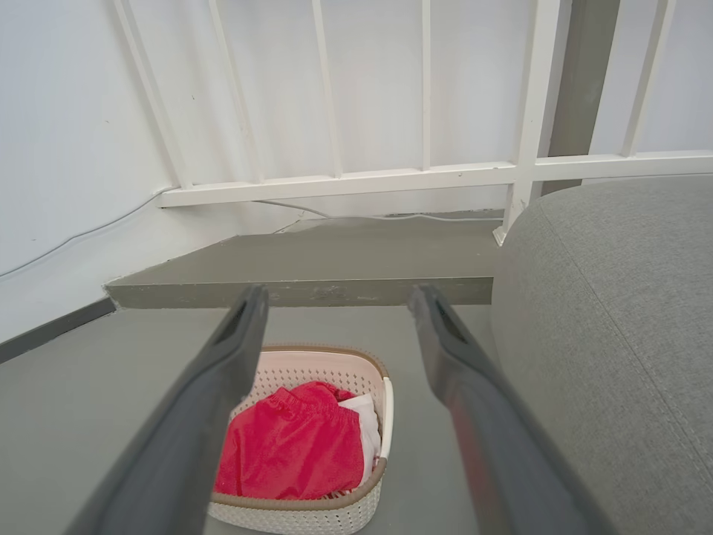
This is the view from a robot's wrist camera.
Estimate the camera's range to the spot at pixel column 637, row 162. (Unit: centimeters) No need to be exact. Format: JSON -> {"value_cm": 76}
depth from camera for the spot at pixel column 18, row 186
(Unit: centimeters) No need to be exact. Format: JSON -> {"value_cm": 70}
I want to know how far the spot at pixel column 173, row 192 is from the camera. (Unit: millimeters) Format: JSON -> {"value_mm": 874}
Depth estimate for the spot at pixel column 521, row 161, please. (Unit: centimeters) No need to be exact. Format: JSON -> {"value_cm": 78}
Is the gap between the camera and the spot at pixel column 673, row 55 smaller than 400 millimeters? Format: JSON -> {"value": false}
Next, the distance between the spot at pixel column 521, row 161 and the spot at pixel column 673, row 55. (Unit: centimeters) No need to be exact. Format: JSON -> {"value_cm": 33}
